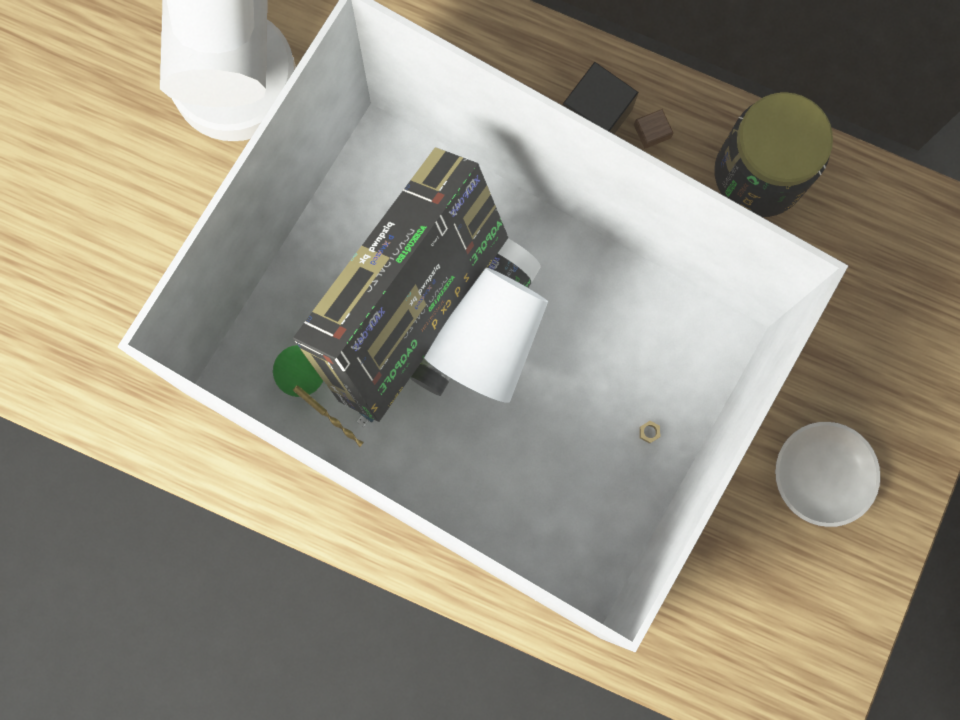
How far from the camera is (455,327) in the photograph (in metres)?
1.010

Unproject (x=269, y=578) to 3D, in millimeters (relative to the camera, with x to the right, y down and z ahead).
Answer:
(-288, 299, 1837)

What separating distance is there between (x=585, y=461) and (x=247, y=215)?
343 millimetres

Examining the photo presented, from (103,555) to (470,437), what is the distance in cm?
90.5

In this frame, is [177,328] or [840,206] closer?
[177,328]

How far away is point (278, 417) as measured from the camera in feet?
3.666

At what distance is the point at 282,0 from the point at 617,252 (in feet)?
1.210

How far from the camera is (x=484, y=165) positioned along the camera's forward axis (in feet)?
3.773

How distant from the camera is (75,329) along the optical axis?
113.0cm

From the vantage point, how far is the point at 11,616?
1824 millimetres

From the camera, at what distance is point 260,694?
1.811 m

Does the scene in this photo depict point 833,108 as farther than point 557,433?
Yes

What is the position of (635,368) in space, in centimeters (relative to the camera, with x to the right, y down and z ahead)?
(13.1, 0.7, 112.8)

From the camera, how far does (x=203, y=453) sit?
111.5 cm

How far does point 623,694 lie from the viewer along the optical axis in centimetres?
108.8

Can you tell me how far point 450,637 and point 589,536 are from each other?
2.526 ft

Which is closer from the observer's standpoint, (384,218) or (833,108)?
(384,218)
